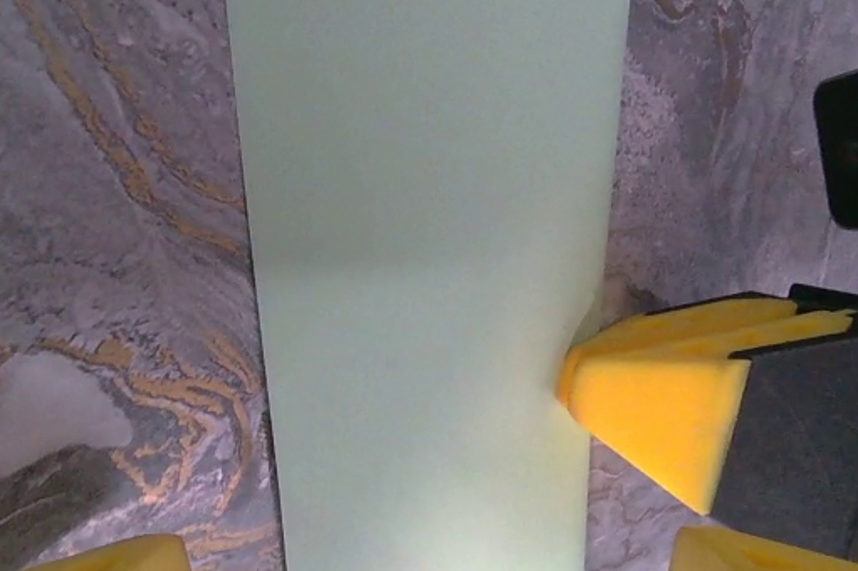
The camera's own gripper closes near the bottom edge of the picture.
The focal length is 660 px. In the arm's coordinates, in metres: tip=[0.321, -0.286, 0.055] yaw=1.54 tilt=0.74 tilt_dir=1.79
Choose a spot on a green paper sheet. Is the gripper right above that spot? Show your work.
Green paper sheet: pixel (429, 61)
Going straight down, the gripper lands at: (282, 463)
Offset right in the picture ≈ 0.035 m
Offset up in the picture ≈ 0.071 m
Picture right, in the arm's axes = (cos(yaw), sin(yaw)) = (cos(1.54), sin(1.54)) = (0.031, 1.000)
Picture up, in the arm's axes = (-sin(yaw), cos(yaw)) = (-1.000, 0.031)
Move = offset right × picture right + offset up × picture up = 0.035 × (0.031, 1.000) + 0.071 × (-1.000, 0.031) = (-0.070, 0.037) m
Goal = tip + move = (0.321, -0.286) + (-0.070, 0.037) = (0.251, -0.249) m
Distance to move = √((-0.070)² + 0.037²) = 0.079 m
Lined up (within 0.02 m)? 0.079 ≥ 0.02, so no
